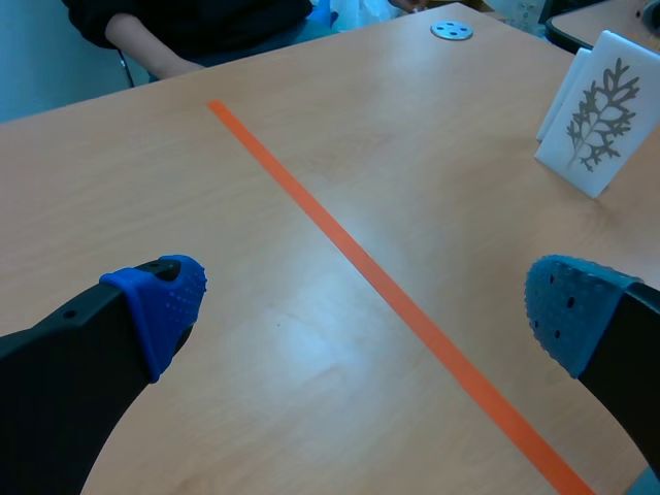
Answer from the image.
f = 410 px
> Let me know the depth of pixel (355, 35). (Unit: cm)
About 71.4cm.
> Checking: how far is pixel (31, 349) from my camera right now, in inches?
About 2.5in.
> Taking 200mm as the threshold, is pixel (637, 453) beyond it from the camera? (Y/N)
Y.
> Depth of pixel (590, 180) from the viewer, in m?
About 0.458m.
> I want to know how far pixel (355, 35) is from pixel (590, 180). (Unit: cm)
About 47.3cm.
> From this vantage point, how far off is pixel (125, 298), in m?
About 0.086m.
